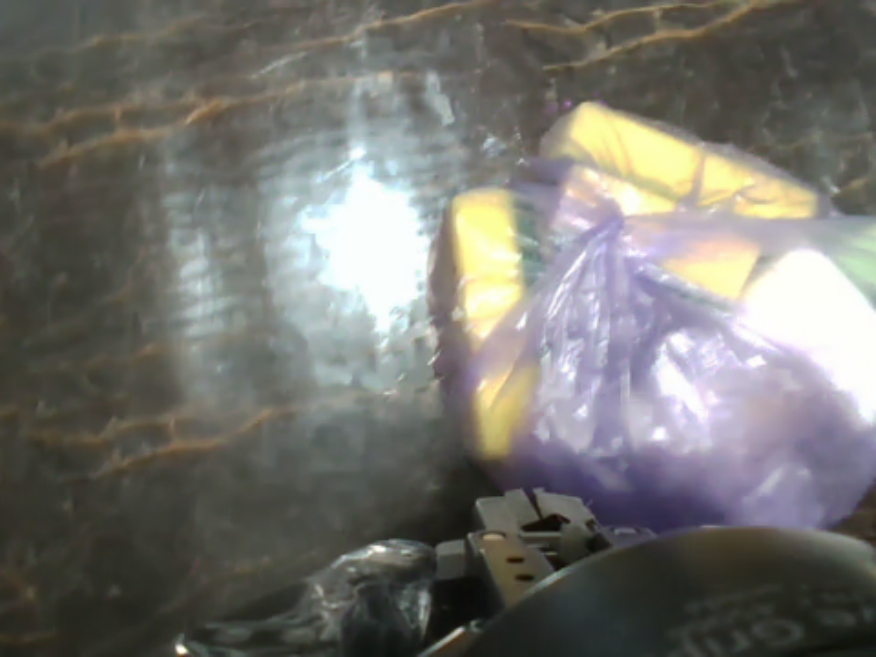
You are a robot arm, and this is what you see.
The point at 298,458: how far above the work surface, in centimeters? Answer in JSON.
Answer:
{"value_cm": 0.0}
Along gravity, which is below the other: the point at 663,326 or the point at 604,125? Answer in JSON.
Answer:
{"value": "point at 604,125"}
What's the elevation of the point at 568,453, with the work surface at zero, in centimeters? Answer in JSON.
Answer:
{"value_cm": 11.3}
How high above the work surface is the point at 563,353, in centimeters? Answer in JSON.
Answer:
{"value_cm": 10.6}
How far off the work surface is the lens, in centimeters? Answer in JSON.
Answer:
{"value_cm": 39.1}
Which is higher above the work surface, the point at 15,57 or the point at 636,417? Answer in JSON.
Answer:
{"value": "point at 636,417"}
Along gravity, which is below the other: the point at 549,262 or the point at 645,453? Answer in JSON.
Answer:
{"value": "point at 549,262"}
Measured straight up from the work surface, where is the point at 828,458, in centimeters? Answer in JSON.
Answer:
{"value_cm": 12.0}
